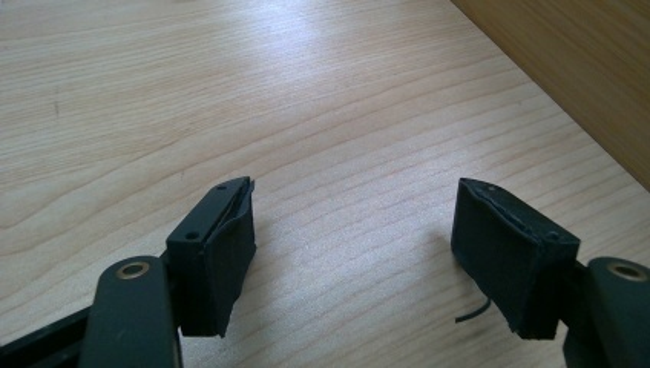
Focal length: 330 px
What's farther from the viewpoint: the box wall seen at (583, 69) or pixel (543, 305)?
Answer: That's the box wall seen at (583, 69).
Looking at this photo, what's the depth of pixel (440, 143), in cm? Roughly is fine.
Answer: Somewhere near 13 centimetres.
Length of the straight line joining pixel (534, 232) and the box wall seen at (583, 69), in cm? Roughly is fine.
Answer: 10 centimetres or so.
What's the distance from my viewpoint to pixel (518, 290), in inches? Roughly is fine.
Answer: About 3 inches from the camera.
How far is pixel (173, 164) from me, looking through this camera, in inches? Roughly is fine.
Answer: Looks like 5 inches.
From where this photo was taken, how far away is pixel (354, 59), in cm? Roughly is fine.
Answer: Roughly 15 centimetres from the viewpoint.
